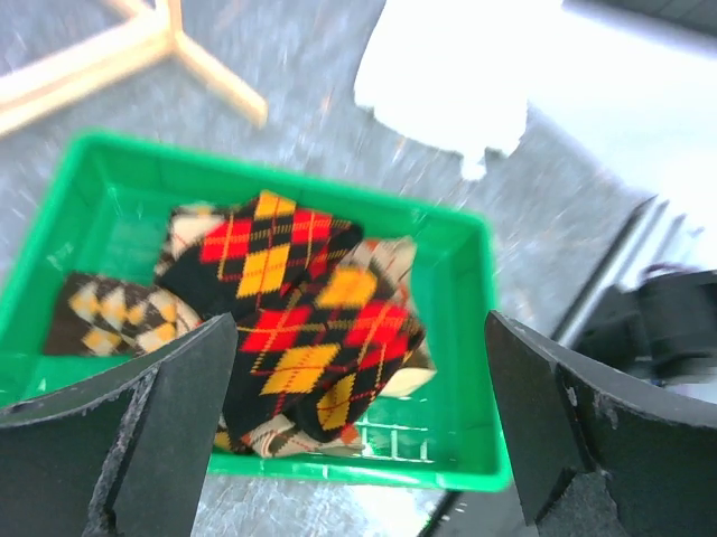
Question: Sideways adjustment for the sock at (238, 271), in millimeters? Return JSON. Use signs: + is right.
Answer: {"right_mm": -92}

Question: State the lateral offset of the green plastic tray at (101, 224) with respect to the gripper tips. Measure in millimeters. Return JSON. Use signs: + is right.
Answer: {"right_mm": -230}

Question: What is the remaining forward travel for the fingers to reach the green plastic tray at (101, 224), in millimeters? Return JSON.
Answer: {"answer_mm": 195}

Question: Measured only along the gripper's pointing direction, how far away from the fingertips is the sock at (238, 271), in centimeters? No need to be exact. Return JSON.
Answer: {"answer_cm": 13}

